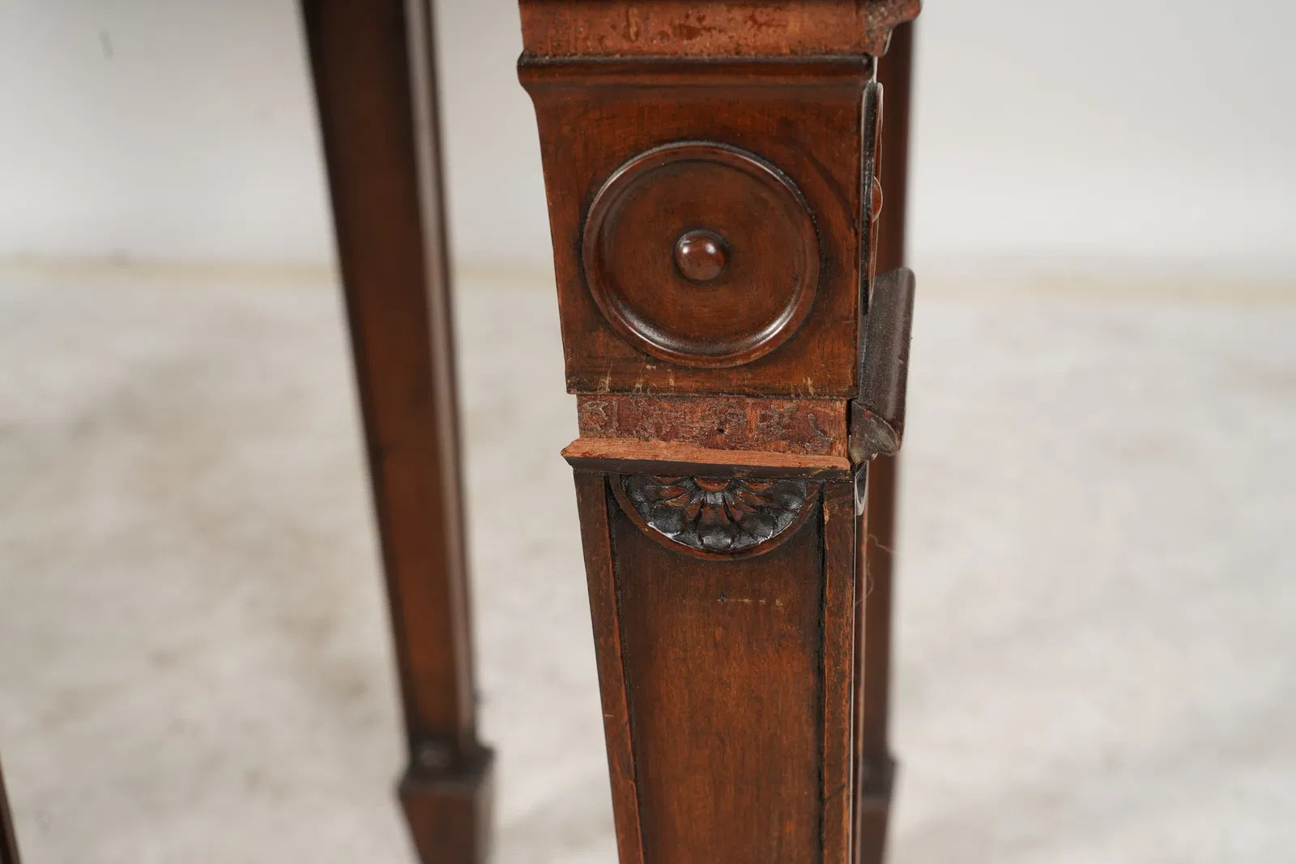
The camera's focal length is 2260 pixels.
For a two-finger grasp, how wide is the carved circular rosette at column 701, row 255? 4.4 centimetres
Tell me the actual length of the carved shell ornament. 3.7 centimetres
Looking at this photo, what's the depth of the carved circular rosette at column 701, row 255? 41.5 centimetres
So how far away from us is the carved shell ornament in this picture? 45.3 centimetres
